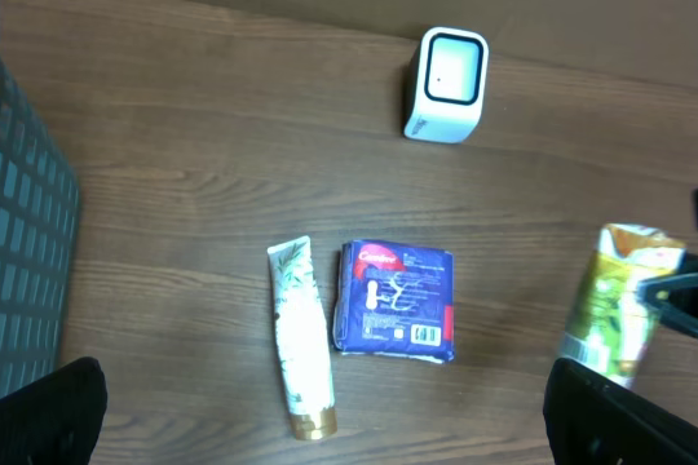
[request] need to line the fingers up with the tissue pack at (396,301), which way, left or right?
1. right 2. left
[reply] 1
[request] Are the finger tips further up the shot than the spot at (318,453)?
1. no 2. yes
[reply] 2
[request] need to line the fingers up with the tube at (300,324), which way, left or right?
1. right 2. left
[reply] 2
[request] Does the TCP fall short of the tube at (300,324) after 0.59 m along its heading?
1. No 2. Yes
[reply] 1
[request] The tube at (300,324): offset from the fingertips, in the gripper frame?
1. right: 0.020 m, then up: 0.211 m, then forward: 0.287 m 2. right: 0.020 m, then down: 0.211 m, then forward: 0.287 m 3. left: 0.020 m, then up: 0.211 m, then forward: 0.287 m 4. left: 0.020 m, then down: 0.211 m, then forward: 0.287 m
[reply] 4
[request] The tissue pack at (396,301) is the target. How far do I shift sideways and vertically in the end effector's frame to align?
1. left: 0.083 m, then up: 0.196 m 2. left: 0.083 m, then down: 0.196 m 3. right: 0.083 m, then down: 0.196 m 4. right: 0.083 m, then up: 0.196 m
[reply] 3
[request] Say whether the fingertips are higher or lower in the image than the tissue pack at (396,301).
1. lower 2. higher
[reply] 1
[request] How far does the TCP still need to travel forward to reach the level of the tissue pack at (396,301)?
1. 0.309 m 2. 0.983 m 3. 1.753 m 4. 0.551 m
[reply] 1
